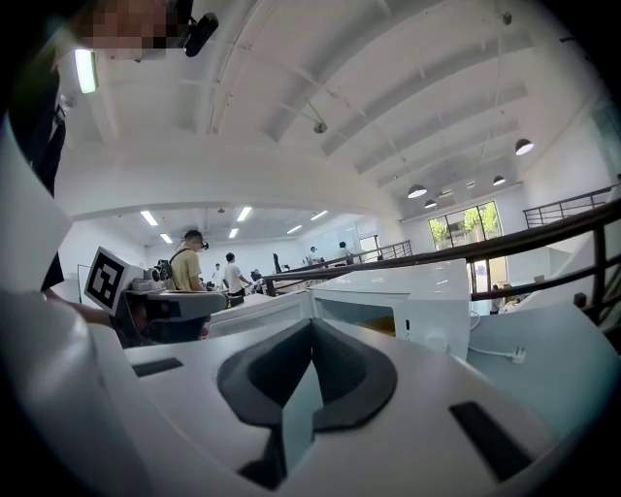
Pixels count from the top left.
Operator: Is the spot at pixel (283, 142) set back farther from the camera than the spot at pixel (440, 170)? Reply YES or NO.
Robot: NO
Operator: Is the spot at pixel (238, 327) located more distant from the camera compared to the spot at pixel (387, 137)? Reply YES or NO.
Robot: NO
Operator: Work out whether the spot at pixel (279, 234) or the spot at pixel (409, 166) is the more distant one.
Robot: spot at pixel (279, 234)
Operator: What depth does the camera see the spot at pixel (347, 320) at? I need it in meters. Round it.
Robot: 0.6
